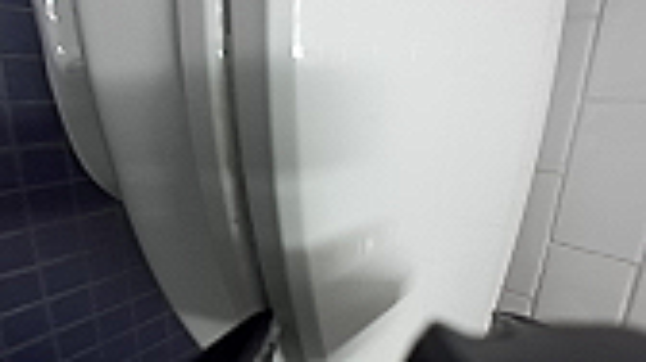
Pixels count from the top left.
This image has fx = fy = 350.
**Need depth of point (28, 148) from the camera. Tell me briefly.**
Point (28, 148) sits 16.1 inches from the camera.

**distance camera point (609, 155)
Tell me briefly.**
Seen from the camera, point (609, 155) lies at a depth of 13.8 inches.

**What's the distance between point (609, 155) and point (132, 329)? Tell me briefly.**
Point (132, 329) lies at a distance from point (609, 155) of about 26.6 inches.

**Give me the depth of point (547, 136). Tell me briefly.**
In camera coordinates, point (547, 136) has a depth of 15.1 inches.

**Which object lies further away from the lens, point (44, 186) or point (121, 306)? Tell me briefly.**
Given point (44, 186) and point (121, 306), the farther one from the lens is point (121, 306).

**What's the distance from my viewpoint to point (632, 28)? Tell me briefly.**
The distance between the lens and point (632, 28) is 12.9 inches.

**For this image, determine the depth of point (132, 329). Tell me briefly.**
Point (132, 329) lies at roughly 21.5 inches from the camera.

